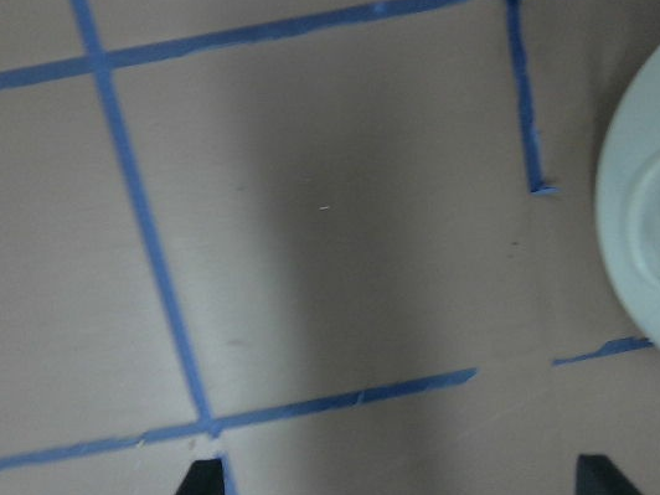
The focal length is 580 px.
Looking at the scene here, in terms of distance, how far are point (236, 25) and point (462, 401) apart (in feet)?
0.917

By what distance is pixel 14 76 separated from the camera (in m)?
0.342

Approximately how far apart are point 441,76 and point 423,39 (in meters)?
0.024

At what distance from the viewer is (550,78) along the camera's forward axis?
0.348 meters

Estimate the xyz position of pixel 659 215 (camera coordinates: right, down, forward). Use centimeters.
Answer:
(17.4, -1.7, 29.9)

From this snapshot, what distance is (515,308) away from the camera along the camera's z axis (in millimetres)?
376

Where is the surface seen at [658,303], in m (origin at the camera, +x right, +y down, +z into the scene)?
(0.188, 0.032, 0.322)

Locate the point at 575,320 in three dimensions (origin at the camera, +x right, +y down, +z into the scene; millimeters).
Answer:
(164, 49, 379)

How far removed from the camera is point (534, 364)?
1.261 feet

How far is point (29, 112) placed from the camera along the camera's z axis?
346mm

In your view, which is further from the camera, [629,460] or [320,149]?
[629,460]

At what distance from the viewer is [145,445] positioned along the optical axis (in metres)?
0.390

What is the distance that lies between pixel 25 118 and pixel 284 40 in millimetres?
159

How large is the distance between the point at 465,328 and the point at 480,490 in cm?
12.4

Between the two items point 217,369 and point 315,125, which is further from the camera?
point 217,369

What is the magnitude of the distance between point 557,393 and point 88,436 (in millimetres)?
320

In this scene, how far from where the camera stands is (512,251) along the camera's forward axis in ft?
1.211

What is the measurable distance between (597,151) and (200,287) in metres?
0.265

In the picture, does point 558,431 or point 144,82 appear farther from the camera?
point 558,431

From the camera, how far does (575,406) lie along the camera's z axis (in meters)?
0.392

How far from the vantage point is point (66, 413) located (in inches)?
15.11
